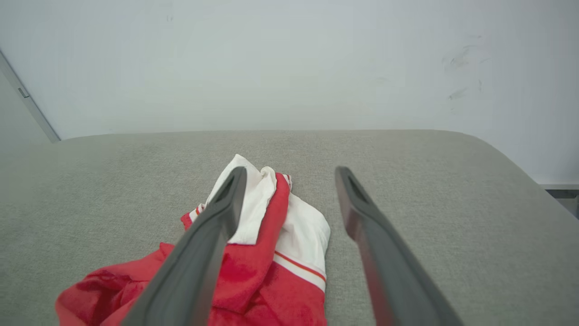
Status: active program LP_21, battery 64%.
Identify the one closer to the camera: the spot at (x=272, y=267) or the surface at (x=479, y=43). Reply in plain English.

The spot at (x=272, y=267), it seems.

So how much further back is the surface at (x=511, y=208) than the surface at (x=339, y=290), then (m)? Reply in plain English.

The gap is 0.066 m.

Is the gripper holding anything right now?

No, its fingers are apart with nothing held between them.

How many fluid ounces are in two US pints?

Two US pints contain 32 US fluid ounces.

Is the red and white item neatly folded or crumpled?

Crumpled

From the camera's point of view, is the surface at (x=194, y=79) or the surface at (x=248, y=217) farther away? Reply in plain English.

The surface at (x=194, y=79), by depth.

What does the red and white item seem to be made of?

Soft fabric

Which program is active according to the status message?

The active program is LP_21.

